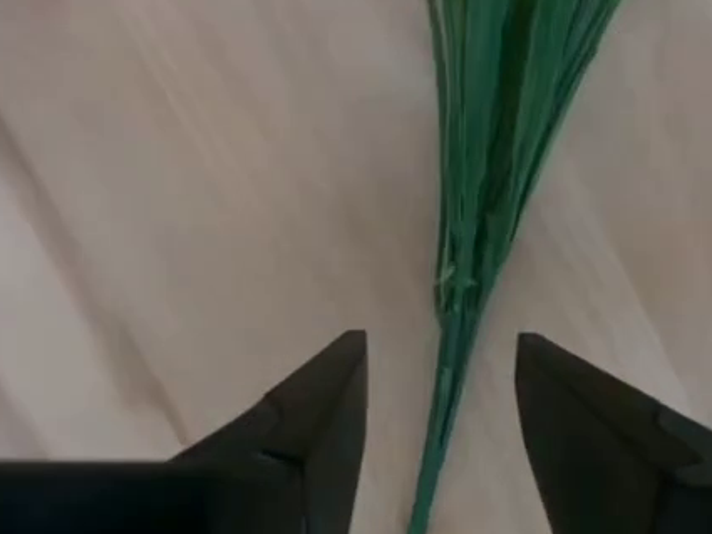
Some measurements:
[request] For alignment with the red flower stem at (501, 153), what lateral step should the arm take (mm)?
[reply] 19 millimetres right
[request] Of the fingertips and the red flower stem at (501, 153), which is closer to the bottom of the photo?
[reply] the fingertips
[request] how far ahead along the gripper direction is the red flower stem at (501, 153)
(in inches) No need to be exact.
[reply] 2 inches
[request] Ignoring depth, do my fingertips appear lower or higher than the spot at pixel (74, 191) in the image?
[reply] lower
